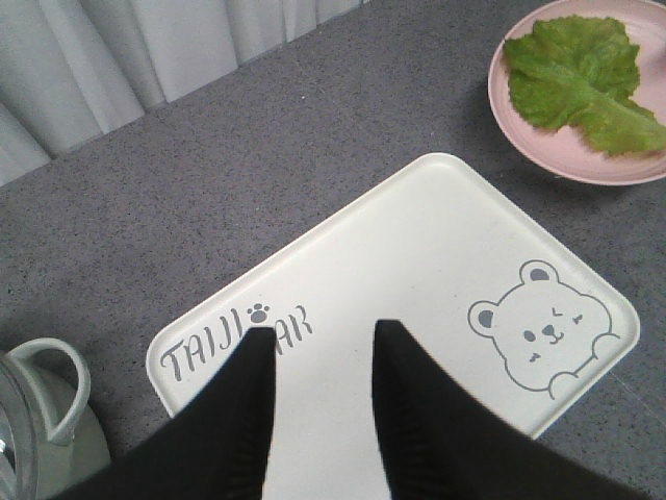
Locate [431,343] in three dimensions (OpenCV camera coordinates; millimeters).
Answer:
(98, 100, 453)

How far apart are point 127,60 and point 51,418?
38.5 centimetres

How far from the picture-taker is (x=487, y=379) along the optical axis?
0.435 metres

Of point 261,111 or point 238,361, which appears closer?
point 238,361

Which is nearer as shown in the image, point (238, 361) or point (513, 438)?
point (513, 438)

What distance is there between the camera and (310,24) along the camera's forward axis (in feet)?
2.215

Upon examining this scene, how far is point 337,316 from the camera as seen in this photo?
47.0 centimetres

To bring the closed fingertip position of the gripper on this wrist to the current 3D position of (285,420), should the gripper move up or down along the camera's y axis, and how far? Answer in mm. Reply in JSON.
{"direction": "down", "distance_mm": 127}

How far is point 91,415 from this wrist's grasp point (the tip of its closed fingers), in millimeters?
347

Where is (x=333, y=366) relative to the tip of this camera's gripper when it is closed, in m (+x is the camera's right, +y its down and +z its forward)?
(0.012, 0.088, 0.327)

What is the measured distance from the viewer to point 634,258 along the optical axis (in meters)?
0.486

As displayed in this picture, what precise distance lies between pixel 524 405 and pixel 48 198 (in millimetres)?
508

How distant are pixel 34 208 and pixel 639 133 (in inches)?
23.90

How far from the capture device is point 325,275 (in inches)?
19.36

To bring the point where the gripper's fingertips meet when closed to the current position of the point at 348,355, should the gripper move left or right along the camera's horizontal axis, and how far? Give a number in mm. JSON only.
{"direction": "right", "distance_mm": 25}

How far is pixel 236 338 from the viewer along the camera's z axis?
466 millimetres

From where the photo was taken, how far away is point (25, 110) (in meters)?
0.548

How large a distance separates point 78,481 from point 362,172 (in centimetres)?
37.3

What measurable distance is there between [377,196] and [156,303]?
241mm

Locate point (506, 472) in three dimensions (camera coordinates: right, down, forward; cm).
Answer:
(2.3, 3.0, 6.4)

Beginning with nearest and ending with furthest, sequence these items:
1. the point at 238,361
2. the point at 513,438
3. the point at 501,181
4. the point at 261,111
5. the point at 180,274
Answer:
1. the point at 513,438
2. the point at 238,361
3. the point at 180,274
4. the point at 501,181
5. the point at 261,111

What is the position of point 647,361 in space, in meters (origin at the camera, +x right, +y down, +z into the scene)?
(0.276, 0.111, 0.437)

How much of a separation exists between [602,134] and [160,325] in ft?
1.510

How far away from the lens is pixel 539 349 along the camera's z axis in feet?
1.460

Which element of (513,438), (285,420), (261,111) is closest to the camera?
(513,438)

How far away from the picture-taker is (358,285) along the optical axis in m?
0.484
